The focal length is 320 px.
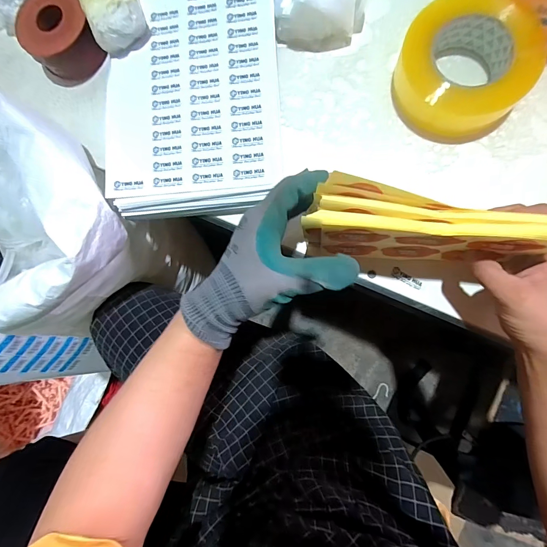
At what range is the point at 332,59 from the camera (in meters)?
0.40

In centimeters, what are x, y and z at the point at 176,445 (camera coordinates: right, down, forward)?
(-8.7, 15.6, 29.6)

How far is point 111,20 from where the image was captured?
0.36 m

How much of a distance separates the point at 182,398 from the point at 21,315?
0.785ft

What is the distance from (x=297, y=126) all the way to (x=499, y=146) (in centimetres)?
23.3

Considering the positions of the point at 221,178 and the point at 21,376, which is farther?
the point at 21,376

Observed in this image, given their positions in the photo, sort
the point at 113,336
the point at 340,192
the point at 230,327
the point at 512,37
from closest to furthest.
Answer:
the point at 340,192
the point at 230,327
the point at 512,37
the point at 113,336

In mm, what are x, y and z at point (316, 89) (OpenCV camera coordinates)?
(54, -229, 397)

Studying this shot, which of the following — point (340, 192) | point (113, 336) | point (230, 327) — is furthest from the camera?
point (113, 336)

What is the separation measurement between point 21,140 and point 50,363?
0.32 m

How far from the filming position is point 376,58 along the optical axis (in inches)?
15.24

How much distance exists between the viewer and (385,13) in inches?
15.21

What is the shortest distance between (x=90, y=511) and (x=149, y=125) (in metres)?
0.38

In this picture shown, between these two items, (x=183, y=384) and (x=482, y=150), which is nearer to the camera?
(x=183, y=384)

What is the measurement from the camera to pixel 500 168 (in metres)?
0.36

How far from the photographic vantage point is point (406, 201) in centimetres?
24.4

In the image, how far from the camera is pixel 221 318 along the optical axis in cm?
27.3

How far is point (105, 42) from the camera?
37.6 cm

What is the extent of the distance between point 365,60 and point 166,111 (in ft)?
0.82

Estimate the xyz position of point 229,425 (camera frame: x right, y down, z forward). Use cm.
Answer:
(-5.5, 19.3, 41.3)

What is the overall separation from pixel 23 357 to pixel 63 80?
1.260 feet

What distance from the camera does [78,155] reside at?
0.38m

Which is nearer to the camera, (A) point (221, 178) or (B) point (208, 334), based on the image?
(B) point (208, 334)
